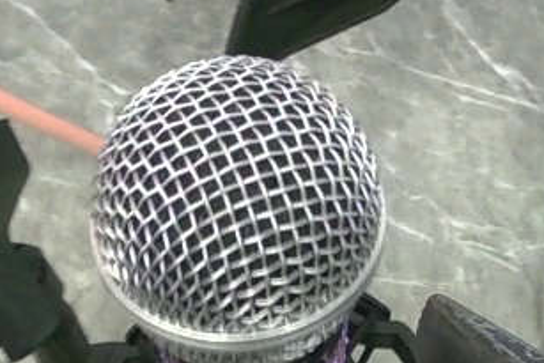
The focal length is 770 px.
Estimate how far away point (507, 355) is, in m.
0.108
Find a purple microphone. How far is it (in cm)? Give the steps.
Pixel: (238, 222)
Edges: (137, 322), (382, 193)
Size in pixels = √((382 − 137)² + (322 − 193)²) = 277 px
True size ≈ 4.6 cm
Distance = focal length × true size ÷ size in pixels = 770 × 4.6 ÷ 277 = 12.8 cm
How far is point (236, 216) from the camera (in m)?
0.119
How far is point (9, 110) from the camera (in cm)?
45.9
